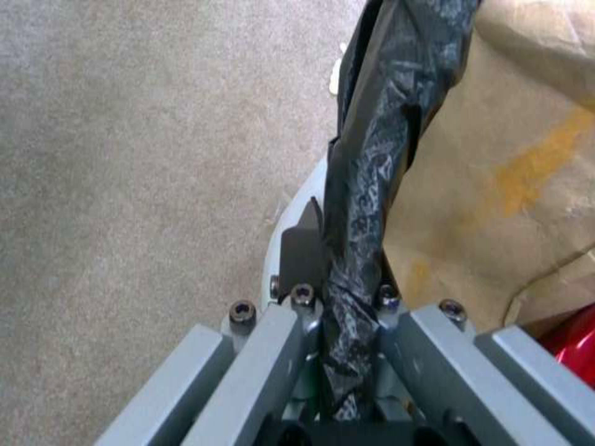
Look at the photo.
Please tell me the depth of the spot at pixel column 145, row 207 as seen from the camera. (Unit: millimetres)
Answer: about 374 millimetres
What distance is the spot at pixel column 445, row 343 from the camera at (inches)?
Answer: about 3.0 inches
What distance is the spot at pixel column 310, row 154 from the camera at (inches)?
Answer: about 19.8 inches
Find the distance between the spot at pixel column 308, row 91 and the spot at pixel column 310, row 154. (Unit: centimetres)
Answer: about 8.8 centimetres
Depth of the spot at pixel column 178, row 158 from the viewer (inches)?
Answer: about 15.9 inches
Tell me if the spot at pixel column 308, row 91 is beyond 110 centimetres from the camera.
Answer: no
